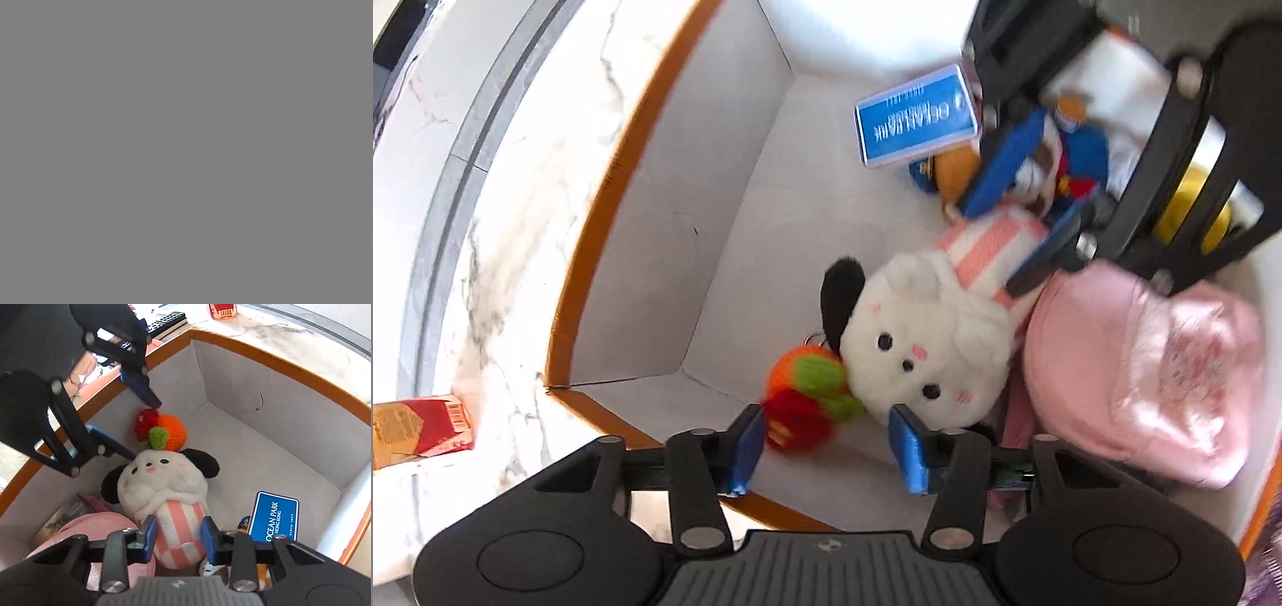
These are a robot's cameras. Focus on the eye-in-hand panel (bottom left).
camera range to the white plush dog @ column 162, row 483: 7 in
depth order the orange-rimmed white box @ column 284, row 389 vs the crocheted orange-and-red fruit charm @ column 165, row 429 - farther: the crocheted orange-and-red fruit charm
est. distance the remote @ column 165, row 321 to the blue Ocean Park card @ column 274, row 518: 18 in
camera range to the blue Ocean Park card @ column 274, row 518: 6 in
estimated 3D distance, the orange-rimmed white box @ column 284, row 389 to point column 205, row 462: 4 in
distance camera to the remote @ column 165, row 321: 17 in
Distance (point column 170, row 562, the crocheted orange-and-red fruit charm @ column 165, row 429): 5 in
